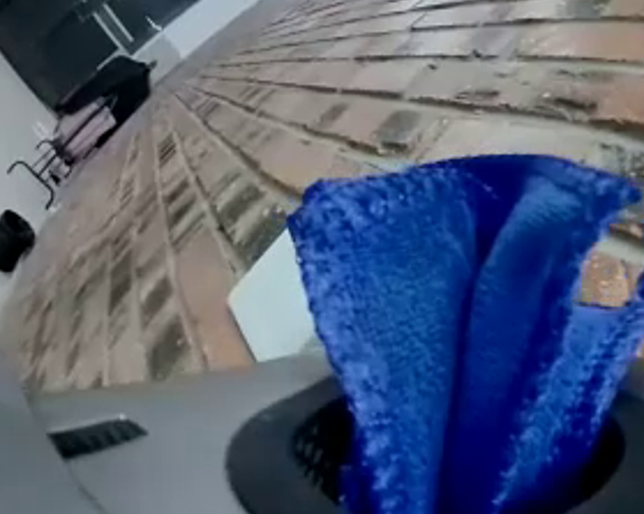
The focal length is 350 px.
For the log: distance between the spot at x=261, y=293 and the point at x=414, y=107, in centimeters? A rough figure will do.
18
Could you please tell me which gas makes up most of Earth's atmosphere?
Nitrogen makes up most of Earth's atmosphere, at about 78 percent.
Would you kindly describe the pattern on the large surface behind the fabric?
A brick-like pattern with dark patches
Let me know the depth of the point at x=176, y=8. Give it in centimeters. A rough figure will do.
366
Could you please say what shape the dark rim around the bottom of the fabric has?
The dark rim is rounded, like part of a ring or oval.
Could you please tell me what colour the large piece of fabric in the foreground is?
The fabric is a deep, vivid blue.
